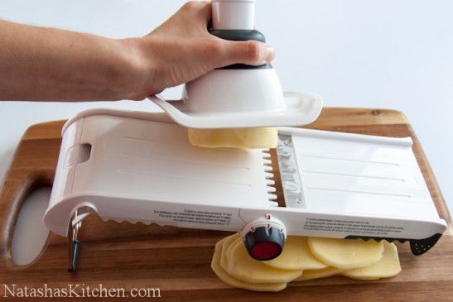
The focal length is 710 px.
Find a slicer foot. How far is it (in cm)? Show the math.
Location: (73, 242)
Edges: (72, 271), (76, 210)
Size in the image = sqrt((76 - 72)**2 + (271 - 210)**2) = 61 px
Physical size ~ 5.9 cm
Depth = focal length * physical size / size in the image = 710 * 5.9 / 61 = 68.7 cm
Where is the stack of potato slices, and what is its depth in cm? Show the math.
Location: (304, 261)
Edges: (211, 266), (397, 256)
Size in the image = sqrt((397 - 211)**2 + (266 - 256)**2) = 186 px
Physical size ~ 17.8 cm
Depth = focal length * physical size / size in the image = 710 * 17.8 / 186 = 67.9 cm
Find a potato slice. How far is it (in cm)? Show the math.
Location: (234, 137)
Edges: (189, 137), (277, 138)
Size in the image = sqrt((277 - 189)**2 + (138 - 137)**2) = 88 px
Physical size ~ 8.2 cm
Depth = focal length * physical size / size in the image = 710 * 8.2 / 88 = 66.2 cm
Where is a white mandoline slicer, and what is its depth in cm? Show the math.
Location: (239, 185)
Edges: (57, 169), (431, 202)
Size in the image = sqrt((431 - 57)**2 + (202 - 169)**2) = 375 px
Physical size ~ 35.0 cm
Depth = focal length * physical size / size in the image = 710 * 35.0 / 375 = 66.3 cm
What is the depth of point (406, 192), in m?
0.69
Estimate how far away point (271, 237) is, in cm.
63.0
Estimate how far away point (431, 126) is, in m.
0.89
